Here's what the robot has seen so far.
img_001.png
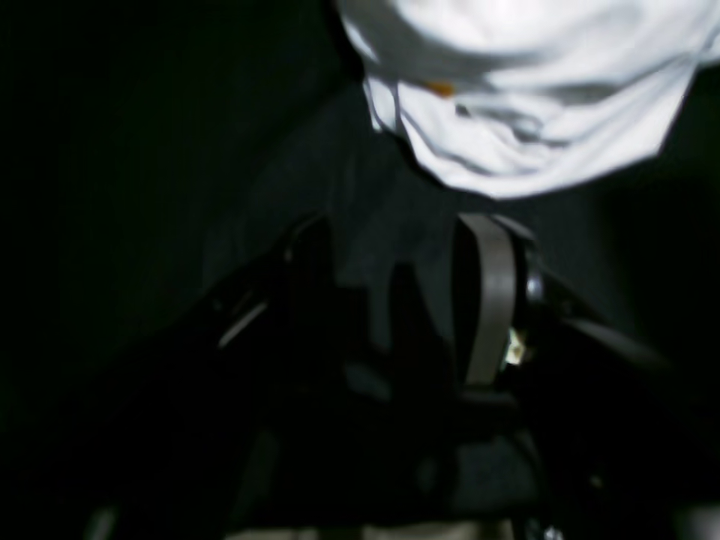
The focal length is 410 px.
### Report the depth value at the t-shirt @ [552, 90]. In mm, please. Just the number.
190

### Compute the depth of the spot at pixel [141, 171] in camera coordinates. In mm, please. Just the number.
303

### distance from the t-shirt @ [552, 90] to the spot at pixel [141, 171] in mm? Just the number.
271

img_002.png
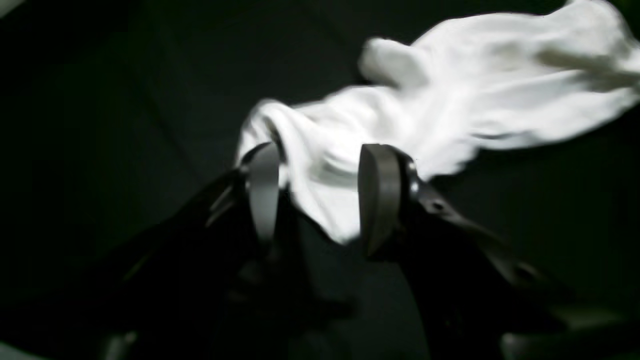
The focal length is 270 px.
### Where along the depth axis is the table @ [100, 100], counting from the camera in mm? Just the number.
263

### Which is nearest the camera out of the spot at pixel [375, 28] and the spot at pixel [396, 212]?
spot at pixel [396, 212]

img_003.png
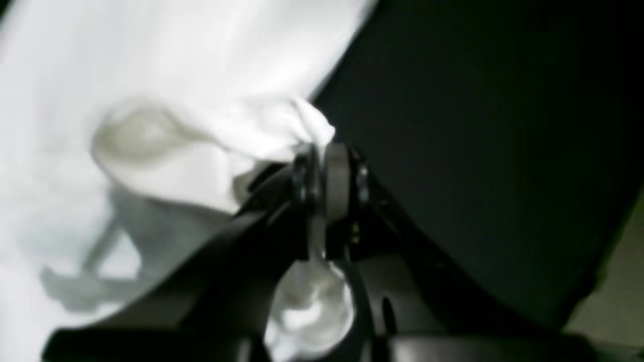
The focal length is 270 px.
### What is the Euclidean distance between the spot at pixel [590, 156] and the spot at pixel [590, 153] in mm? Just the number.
3

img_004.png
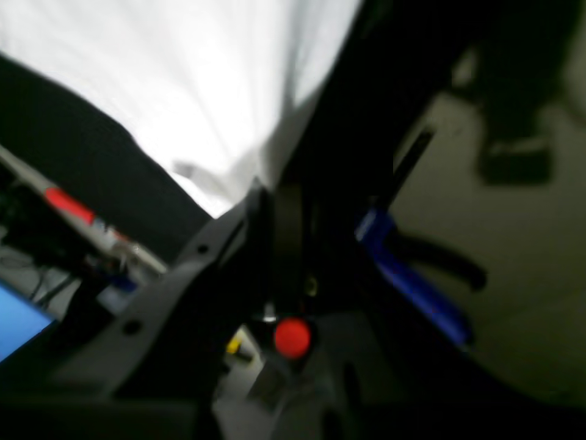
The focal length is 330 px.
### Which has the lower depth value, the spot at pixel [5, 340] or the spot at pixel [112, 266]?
spot at pixel [112, 266]

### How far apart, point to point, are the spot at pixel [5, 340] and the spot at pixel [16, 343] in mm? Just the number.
32

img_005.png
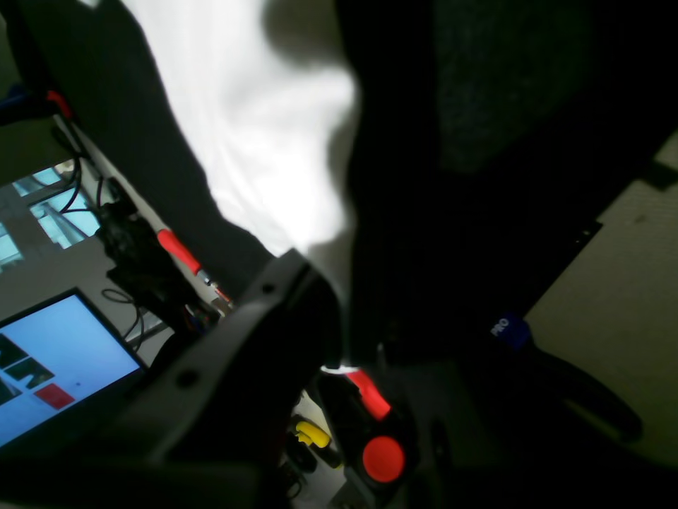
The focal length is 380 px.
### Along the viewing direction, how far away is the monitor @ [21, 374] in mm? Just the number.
860

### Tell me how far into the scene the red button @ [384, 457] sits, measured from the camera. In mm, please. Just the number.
203

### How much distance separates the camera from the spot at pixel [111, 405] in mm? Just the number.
1021

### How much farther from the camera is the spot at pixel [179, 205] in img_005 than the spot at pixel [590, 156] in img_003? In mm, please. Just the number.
90

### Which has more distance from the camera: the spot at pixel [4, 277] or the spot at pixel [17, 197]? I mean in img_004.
spot at pixel [4, 277]

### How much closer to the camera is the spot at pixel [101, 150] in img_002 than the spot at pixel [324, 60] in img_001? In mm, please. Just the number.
45

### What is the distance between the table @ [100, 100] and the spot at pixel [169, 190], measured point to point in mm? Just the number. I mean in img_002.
126

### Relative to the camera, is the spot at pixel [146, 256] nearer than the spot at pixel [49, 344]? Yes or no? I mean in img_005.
yes

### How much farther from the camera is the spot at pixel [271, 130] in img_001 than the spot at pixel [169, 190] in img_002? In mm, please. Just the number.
52

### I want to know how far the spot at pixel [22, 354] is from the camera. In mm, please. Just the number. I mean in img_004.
875

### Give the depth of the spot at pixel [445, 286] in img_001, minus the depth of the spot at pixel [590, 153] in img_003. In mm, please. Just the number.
-43

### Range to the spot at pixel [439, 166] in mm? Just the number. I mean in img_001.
214

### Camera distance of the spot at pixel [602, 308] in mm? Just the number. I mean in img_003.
272

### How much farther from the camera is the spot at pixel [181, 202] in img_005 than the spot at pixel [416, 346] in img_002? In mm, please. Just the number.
157

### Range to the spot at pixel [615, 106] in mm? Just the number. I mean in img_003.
281

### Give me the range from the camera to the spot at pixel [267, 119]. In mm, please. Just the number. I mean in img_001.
287

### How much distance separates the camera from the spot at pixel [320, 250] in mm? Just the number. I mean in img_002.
222

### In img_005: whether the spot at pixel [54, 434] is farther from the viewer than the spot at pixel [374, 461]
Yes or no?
yes

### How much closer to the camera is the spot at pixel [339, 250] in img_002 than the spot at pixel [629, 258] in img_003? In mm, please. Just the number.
57

